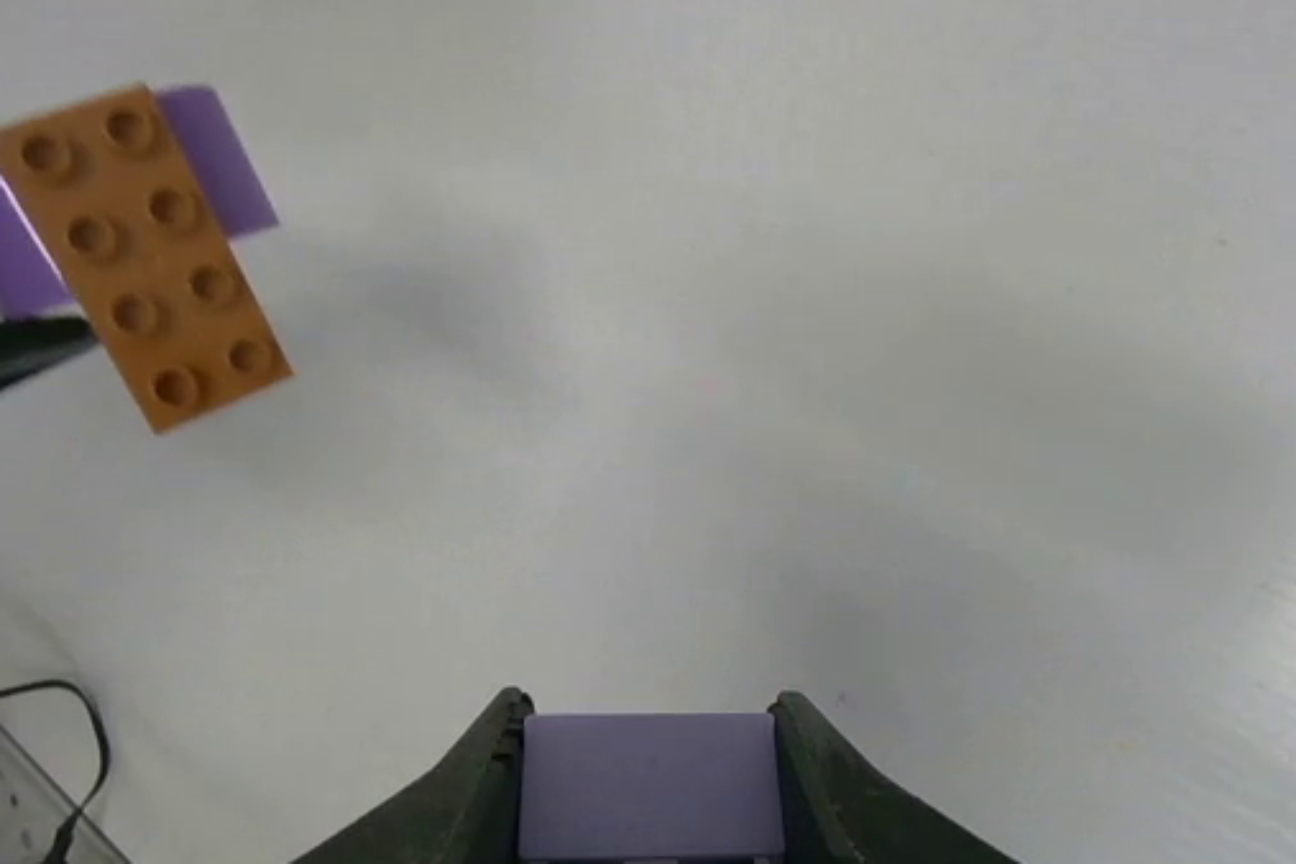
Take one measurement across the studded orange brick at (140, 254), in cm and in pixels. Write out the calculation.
Actual span ≈ 3.0 cm
Endpoints: (73, 288), (213, 218)
Span in the image = √((213 − 73)² + (288 − 218)²) = 157 px
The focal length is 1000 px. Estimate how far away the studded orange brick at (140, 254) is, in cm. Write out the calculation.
Distance from the camera = focal length × actual span / span in the image = 1000 × 3.0 / 157 = 19.1 cm
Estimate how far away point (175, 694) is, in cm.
46.3
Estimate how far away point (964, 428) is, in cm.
28.0
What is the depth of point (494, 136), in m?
0.36
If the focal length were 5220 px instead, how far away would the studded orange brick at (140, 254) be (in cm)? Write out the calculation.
Distance from the camera = focal length × actual span / span in the image = 5220 × 3.0 / 157 = 99.7 cm
